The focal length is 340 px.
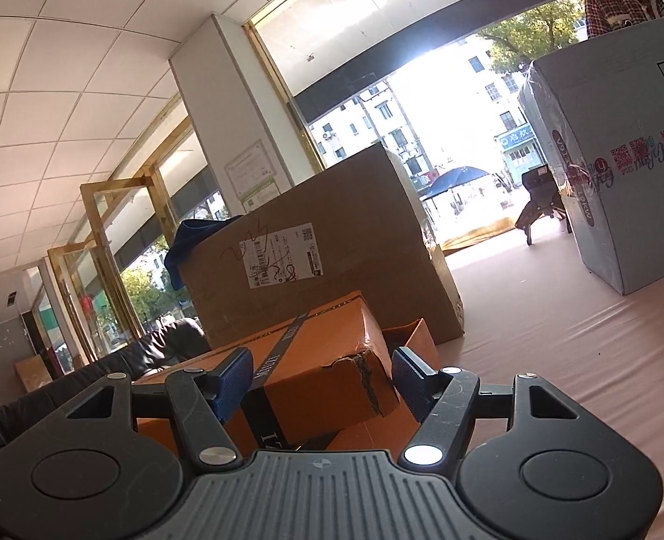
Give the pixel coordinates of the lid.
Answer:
[324,370]

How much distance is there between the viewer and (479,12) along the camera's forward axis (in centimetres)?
269.8

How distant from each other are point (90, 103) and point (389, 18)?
9.409 feet

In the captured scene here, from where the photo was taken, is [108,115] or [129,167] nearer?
[108,115]

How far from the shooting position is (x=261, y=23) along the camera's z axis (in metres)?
2.22

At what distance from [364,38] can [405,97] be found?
797 millimetres

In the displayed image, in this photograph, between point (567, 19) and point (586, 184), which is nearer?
point (586, 184)

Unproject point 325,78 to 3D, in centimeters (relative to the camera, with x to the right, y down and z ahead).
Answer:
(-5.4, -215.0, 352.2)

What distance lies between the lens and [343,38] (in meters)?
2.96

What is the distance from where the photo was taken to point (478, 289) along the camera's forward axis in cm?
65.6

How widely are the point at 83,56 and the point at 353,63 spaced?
108.84 inches

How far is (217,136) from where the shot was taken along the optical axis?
6.697ft

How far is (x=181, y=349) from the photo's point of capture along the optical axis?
7.180ft

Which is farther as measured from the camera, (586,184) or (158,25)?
(158,25)

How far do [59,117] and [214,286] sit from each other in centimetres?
258.5

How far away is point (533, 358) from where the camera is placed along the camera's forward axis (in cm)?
32.6

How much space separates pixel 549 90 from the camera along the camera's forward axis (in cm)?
29.9

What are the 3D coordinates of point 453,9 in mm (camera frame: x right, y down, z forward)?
(1313, -2757, 2791)
